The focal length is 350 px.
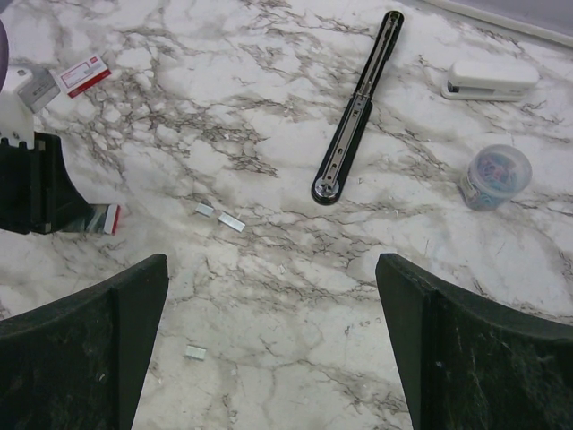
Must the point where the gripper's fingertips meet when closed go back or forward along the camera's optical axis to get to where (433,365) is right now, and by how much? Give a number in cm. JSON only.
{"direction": "back", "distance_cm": 5.4}

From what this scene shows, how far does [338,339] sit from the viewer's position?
15.08 inches

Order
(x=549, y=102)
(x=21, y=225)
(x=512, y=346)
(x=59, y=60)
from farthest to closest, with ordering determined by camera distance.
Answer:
(x=59, y=60) > (x=549, y=102) > (x=21, y=225) > (x=512, y=346)

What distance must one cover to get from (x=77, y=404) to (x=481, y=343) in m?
0.093

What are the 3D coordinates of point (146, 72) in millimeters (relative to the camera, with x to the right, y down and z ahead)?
(-208, -211, 512)

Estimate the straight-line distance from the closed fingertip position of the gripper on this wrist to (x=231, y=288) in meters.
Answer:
0.274

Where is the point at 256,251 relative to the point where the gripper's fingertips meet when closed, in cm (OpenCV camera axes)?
(-3.1, 2.3, 27.0)

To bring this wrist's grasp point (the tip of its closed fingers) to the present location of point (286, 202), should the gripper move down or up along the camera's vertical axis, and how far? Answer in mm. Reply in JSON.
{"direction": "up", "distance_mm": 35}

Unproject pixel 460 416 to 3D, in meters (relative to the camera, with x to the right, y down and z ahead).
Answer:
(0.041, 0.047, 0.083)

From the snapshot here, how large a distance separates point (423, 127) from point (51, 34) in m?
0.582

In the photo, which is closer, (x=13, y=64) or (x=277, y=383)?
(x=277, y=383)

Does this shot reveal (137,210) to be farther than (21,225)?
Yes

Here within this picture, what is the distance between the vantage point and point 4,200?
0.313 meters

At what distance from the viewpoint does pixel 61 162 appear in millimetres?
359

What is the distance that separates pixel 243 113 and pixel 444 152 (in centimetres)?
26.7

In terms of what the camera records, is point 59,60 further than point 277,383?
Yes

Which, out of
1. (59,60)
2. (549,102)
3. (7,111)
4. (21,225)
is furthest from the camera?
(59,60)

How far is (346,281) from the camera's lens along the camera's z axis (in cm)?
40.1

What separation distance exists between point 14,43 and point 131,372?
2.181ft

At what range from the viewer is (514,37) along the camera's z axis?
0.482 meters

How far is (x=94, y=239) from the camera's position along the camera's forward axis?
44.0 cm

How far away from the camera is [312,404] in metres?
0.366

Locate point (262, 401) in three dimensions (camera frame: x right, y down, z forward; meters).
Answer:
(-0.027, 0.196, 0.371)

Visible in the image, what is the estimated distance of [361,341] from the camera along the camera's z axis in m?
0.381

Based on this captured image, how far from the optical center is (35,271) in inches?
17.09

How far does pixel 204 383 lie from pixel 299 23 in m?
0.498

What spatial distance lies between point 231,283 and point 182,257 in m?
0.069
